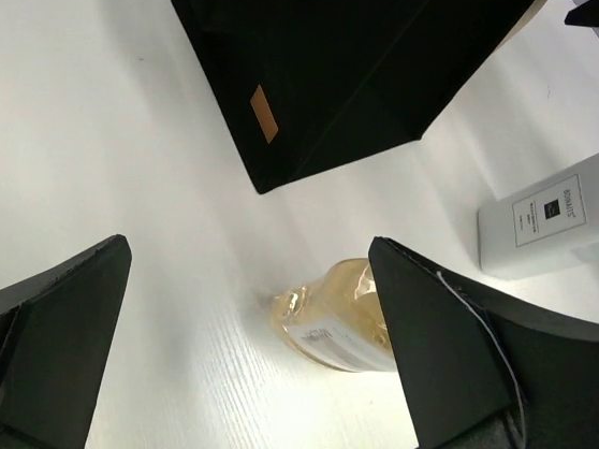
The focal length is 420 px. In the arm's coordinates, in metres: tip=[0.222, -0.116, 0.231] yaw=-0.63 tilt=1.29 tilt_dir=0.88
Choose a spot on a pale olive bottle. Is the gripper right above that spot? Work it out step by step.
Pale olive bottle: pixel (331, 319)
Where the gripper would land: (190, 323)
Error right in the picture ≈ 0.074 m
Error up in the picture ≈ -0.008 m
Picture right, in the arm's axes = (cos(yaw), sin(yaw)) = (cos(-0.63), sin(-0.63)) = (0.808, -0.589)
Picture up, in the arm's axes = (-sin(yaw), cos(yaw)) = (0.589, 0.808)
Move = error right × picture right + error up × picture up = 0.074 × (0.808, -0.589) + (-0.008) × (0.589, 0.808) = (0.055, -0.050) m
Goal = tip + move = (0.222, -0.116) + (0.055, -0.050) = (0.277, -0.166) m
Distance to move = √(0.055² + (-0.050)²) = 0.074 m
Lined up (within 0.02 m)? 0.074 ≥ 0.02, so no
